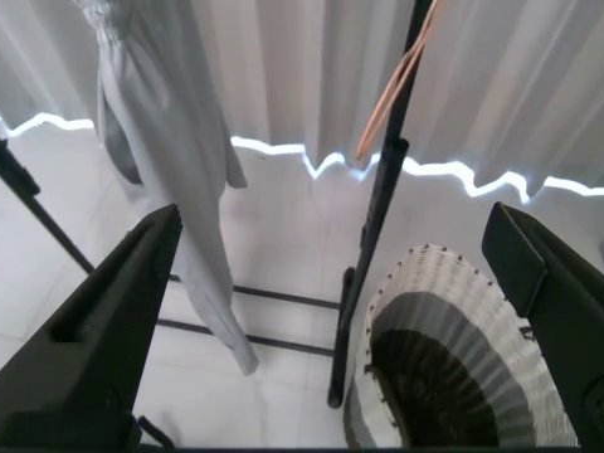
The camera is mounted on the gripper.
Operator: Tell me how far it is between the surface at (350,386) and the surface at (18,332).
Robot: around 95 cm
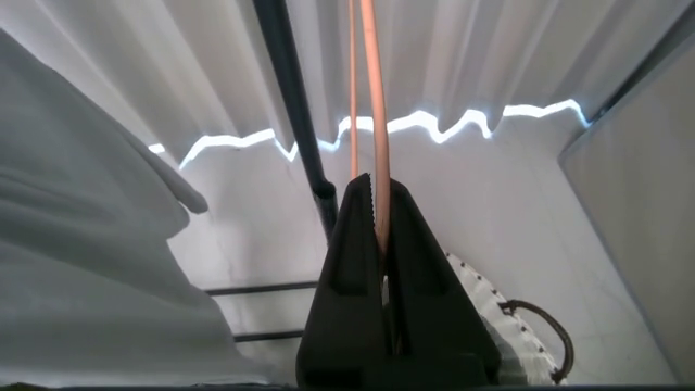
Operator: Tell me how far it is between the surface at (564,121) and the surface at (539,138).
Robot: around 14 cm
